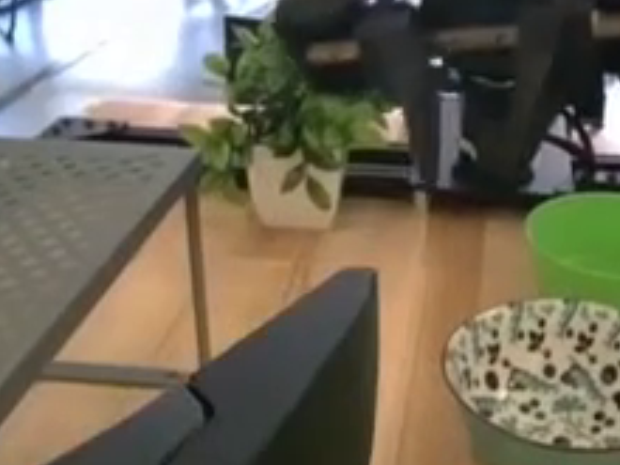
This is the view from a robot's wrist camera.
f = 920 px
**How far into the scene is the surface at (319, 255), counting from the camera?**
Depth: 647 mm.

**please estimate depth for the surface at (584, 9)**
375 mm or so.

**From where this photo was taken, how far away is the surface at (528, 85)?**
The depth is 381 mm.

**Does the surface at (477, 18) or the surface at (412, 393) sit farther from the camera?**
The surface at (412, 393), I'd say.

